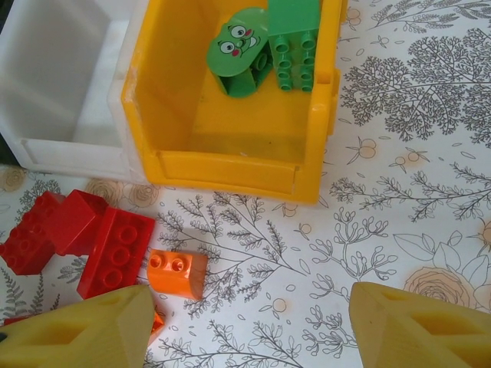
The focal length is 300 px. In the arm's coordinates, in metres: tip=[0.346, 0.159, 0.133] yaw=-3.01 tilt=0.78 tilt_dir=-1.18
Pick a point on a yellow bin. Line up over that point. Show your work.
Yellow bin: at (230, 165)
Going straight down, the gripper lands at: (293, 286)
Gap right in the image: about -0.029 m
Gap up in the image: about 0.075 m
Image right, in the arm's axes = (cos(yaw), sin(yaw)) = (cos(-3.01), sin(-3.01)) = (-0.991, -0.131)
Image up, in the arm's axes = (-sin(yaw), cos(yaw)) = (0.131, -0.991)
Move = gap right * image right + gap up * image up = -0.029 * (-0.991, -0.131) + 0.075 * (0.131, -0.991) = (0.039, -0.071) m
New position = tip + move = (0.346, 0.159) + (0.039, -0.071) = (0.385, 0.088) m
Distance to move = sqrt(0.039^2 + (-0.071)^2) = 0.081 m
Already lined up (within 0.02 m)? 0.081 >= 0.02, so no
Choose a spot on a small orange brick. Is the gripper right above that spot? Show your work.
Small orange brick: at (178, 274)
Going straight down, the gripper lands at: (293, 286)
Gap right in the image: about -0.069 m
Gap up in the image: about 0.009 m
Image right, in the arm's axes = (cos(yaw), sin(yaw)) = (cos(-3.01), sin(-3.01)) = (-0.991, -0.131)
Image up, in the arm's axes = (-sin(yaw), cos(yaw)) = (0.131, -0.991)
Move = gap right * image right + gap up * image up = -0.069 * (-0.991, -0.131) + 0.009 * (0.131, -0.991) = (0.070, 0.000) m
New position = tip + move = (0.346, 0.159) + (0.070, 0.000) = (0.416, 0.159) m
Distance to move = sqrt(0.070^2 + 0.000^2) = 0.070 m
Lined up (within 0.02 m)? 0.070 >= 0.02, so no
